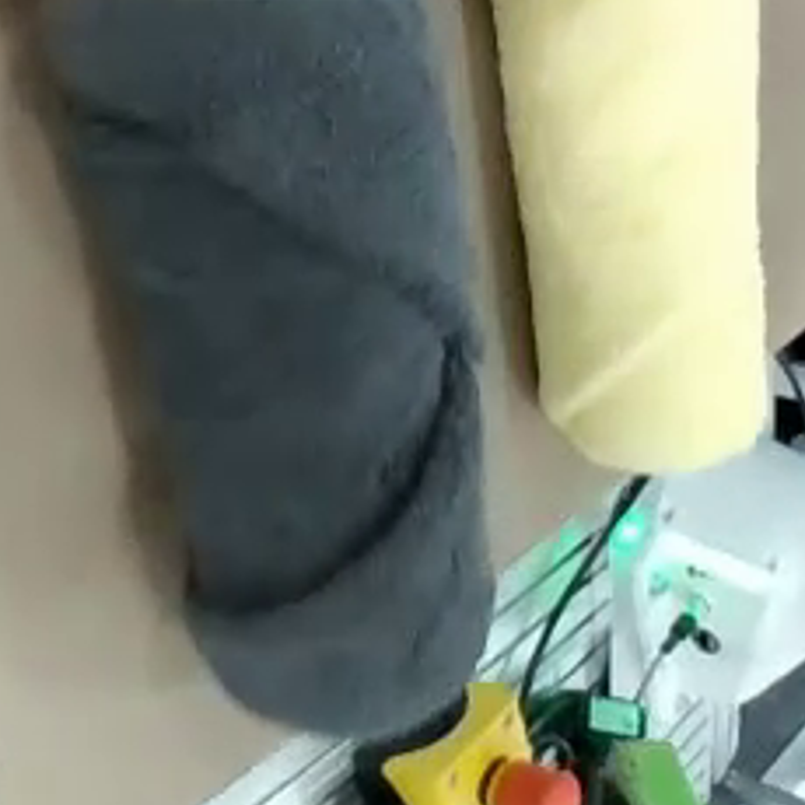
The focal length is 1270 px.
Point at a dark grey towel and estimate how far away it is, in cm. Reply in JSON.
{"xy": [236, 19], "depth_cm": 22.2}
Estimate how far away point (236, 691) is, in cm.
30.2
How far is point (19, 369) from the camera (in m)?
0.282
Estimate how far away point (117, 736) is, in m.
0.329
